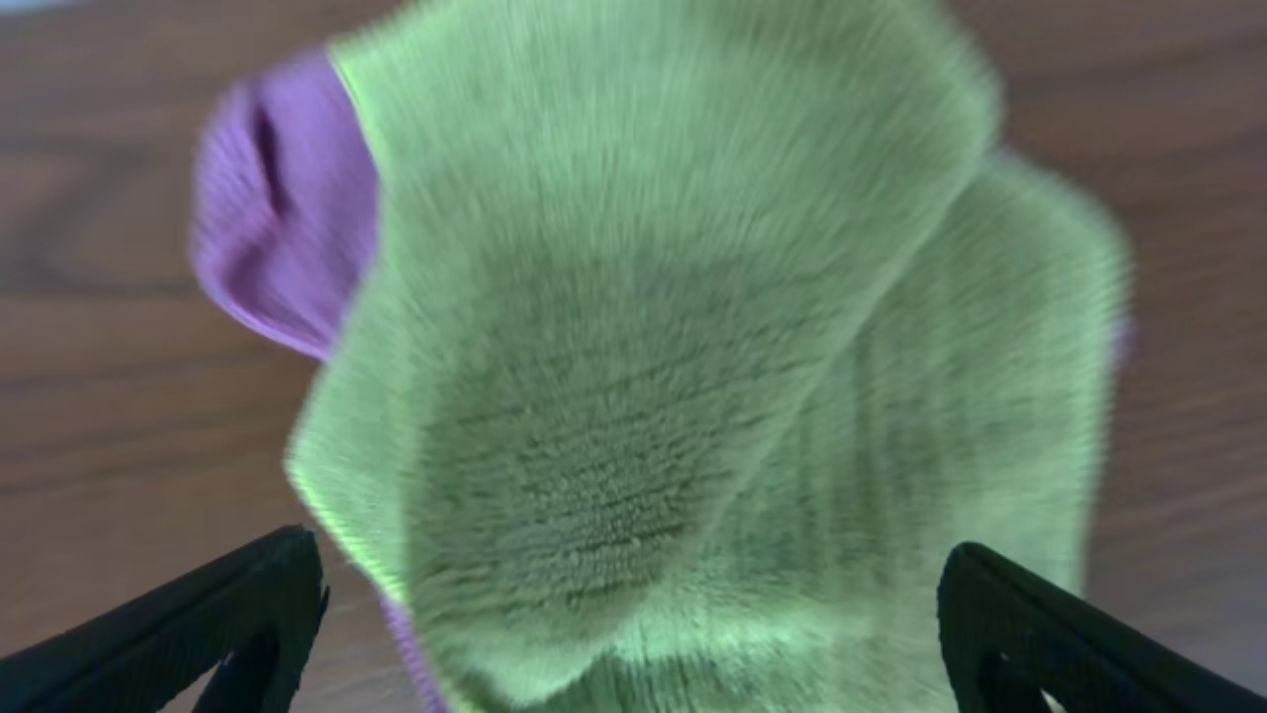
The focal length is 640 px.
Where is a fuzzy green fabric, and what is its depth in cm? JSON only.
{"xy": [644, 448], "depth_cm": 14.0}
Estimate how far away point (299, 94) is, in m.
0.156
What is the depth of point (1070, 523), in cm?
14.0
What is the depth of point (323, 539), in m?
0.162
